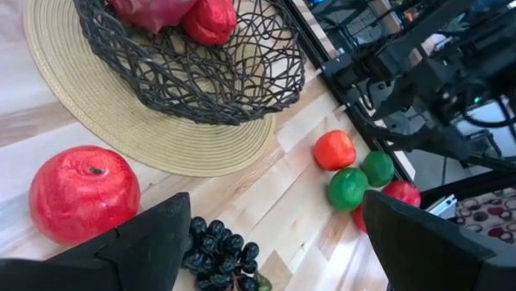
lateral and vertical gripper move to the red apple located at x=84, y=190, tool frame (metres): 0.132 to the left, 0.039 down
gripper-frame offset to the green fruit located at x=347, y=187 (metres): 0.156 to the right, 0.163 down, 0.344 forward
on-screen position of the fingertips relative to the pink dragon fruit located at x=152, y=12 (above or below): below
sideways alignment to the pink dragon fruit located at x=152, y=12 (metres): 0.127 to the left
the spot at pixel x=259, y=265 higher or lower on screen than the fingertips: lower
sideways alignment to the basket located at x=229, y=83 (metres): 0.046 to the left
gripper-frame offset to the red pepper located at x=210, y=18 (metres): 0.069 to the left, 0.102 up, 0.343 forward
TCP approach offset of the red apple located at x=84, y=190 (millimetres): 88
